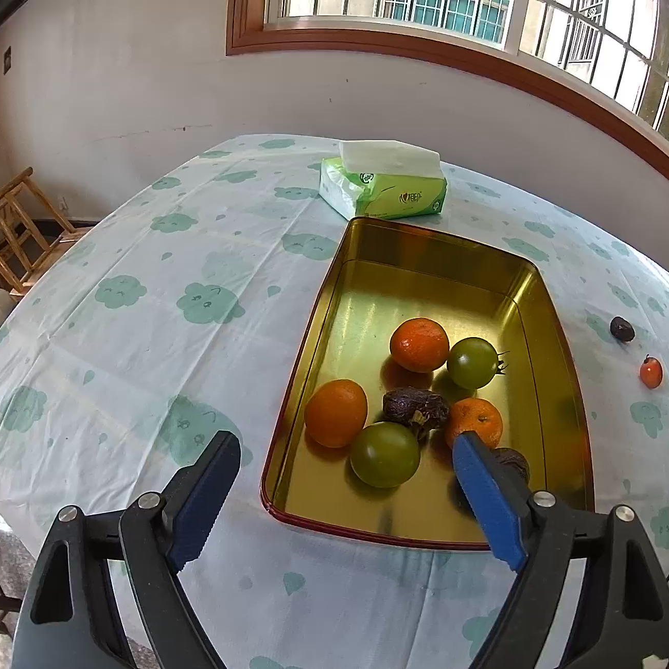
Should the photographer's focus distance for the dark fruit located at (419, 409) be set farther or nearer compared with that for the green tissue pack located at (355, 193)?
Options: nearer | farther

nearer

If the gripper always grabs whichever remaining object is closest to the camera, would it grab the green tissue pack located at (355, 193) later than the dark fruit located at (419, 409)?
Options: yes | no

yes

In a top-to-bottom list of what's in the photo, would the dark fruit located at (419, 409) be placed ahead of the green tissue pack located at (355, 193)?
Options: yes | no

no

Rotating the picture 90 degrees counterclockwise, which would sit farther left, the green tissue pack located at (355, 193) or the dark fruit located at (419, 409)?
Options: the dark fruit | the green tissue pack

the green tissue pack

